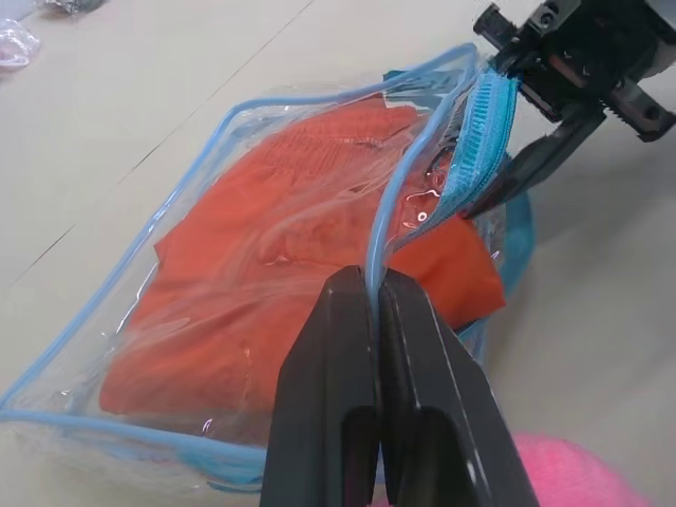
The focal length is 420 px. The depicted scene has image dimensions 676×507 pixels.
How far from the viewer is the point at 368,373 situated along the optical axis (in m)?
0.06

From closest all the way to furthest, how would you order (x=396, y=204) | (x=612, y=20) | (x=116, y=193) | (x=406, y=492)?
(x=406, y=492), (x=396, y=204), (x=612, y=20), (x=116, y=193)

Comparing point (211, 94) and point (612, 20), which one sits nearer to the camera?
point (612, 20)

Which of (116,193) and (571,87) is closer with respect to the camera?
(571,87)

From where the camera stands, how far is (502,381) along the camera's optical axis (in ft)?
0.59

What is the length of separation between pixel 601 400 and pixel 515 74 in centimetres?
14.3

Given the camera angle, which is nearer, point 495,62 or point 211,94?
point 495,62

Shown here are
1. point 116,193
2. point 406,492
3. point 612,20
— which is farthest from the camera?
point 116,193

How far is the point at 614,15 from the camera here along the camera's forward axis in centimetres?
16.2

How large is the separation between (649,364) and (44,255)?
38.4 cm

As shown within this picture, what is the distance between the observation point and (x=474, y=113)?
0.392ft

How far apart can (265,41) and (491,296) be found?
0.39 meters

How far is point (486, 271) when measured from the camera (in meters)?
0.15

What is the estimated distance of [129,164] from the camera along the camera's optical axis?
0.35 m

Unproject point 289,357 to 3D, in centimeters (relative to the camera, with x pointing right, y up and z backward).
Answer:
(-0.8, -1.6, -6.6)

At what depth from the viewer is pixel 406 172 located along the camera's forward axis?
10.6 cm

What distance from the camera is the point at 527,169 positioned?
183 millimetres

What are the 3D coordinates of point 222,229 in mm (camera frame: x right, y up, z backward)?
(-53, 12, -192)

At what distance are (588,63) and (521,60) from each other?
2.7 cm

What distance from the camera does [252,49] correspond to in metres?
0.42

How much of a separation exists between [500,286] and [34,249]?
1.097 feet

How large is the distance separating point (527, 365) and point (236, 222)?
0.477 feet

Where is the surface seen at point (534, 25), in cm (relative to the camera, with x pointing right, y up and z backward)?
(8.2, 9.6, -17.2)
